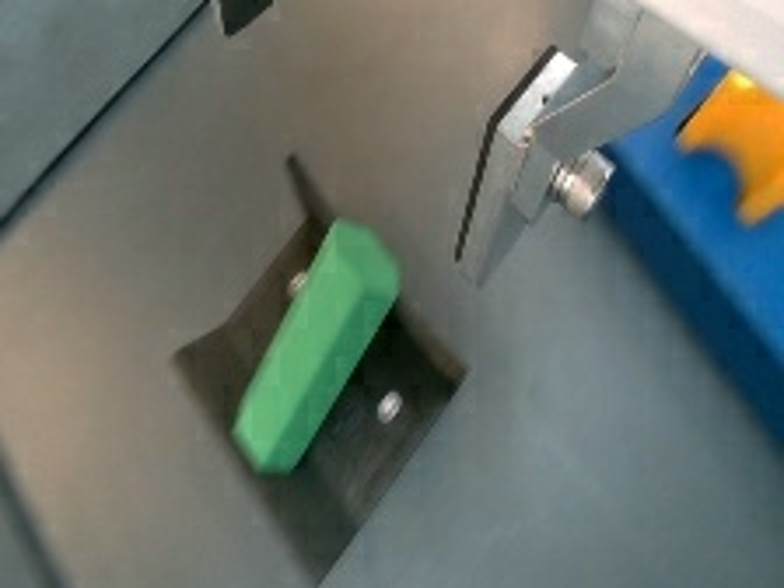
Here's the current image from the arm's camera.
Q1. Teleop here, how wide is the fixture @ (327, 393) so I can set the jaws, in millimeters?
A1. about 41 mm

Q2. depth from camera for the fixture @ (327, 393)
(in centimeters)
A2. about 27.1 cm

